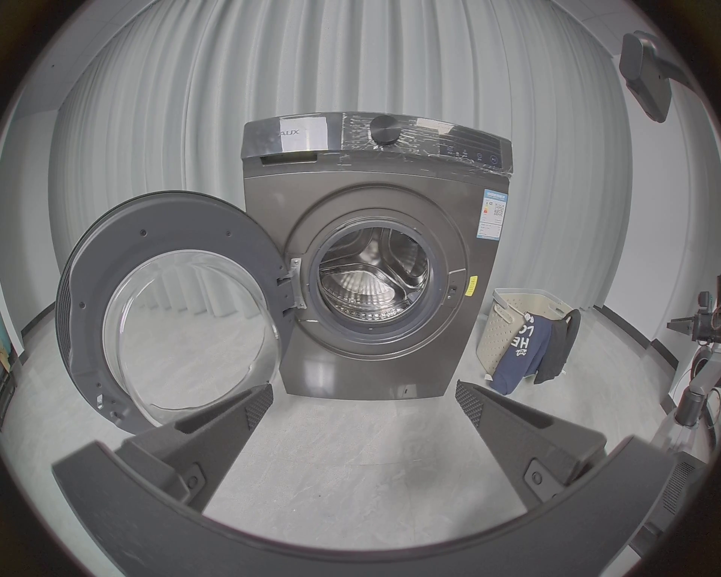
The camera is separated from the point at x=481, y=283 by 0.447 meters.
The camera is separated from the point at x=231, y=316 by 1.098 meters.
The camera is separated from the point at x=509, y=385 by 0.588 meters.
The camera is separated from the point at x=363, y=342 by 0.523 meters.
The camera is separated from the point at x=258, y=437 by 0.497 meters.
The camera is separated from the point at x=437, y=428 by 0.555 meters.
